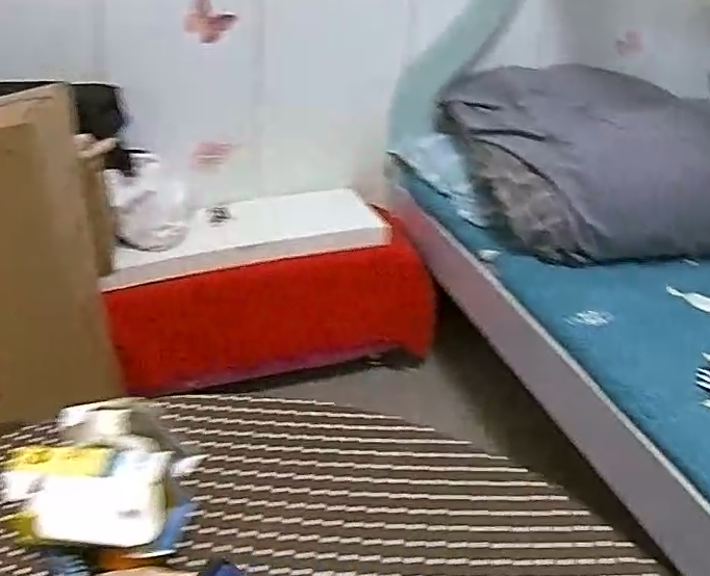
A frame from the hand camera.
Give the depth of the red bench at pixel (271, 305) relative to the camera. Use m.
It's about 1.45 m away.
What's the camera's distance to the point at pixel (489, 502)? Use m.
About 0.35 m from the camera.
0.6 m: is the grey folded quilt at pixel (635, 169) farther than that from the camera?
Yep
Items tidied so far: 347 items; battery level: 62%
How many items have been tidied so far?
347 items
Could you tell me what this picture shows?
It shows part of a room with a blue-covered bed holding a bundle of grey bedding, a low red-sided bench with a white top, a cardboard piece and a striped brown rug with a blurry pile of colorful items on it.
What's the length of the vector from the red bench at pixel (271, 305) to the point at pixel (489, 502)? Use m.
Somewhere around 1.14 m.
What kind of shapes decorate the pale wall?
Pinkish-red butterflies
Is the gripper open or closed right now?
I can't tell, because the gripper isn't clearly visible in this photo.
